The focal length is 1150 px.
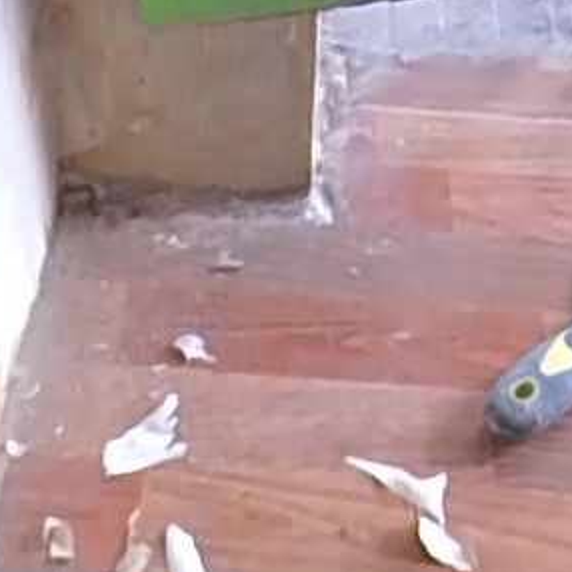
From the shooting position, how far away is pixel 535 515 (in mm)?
550

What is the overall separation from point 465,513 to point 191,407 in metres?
0.142

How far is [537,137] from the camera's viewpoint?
74.2 cm

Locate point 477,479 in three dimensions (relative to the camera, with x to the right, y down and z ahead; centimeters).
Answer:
(9.1, 9.2, 56.1)

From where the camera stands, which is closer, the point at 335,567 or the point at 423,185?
the point at 335,567

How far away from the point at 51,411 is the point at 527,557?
0.238m

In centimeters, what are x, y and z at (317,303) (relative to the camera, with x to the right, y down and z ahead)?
(1.7, 0.9, 63.3)

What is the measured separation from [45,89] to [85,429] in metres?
0.192

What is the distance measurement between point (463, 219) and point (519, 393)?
0.152 m

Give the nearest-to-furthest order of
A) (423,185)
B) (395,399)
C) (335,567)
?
(335,567), (395,399), (423,185)

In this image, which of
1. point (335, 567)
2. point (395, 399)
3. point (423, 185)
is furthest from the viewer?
point (423, 185)

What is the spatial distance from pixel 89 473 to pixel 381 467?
0.139 meters

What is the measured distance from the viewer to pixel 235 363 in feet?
1.984

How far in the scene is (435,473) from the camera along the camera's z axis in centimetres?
56.1

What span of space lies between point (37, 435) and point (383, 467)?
16.9 centimetres

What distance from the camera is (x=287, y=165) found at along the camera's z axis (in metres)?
0.674

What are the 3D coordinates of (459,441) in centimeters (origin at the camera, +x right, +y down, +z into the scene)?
(8.5, 7.6, 57.5)

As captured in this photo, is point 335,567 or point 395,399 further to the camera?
point 395,399

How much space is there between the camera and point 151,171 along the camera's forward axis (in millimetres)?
670

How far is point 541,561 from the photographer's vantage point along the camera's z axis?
534mm

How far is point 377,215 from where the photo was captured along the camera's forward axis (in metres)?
0.685

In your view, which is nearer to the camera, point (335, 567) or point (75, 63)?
point (335, 567)

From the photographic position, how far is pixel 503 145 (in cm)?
73.6
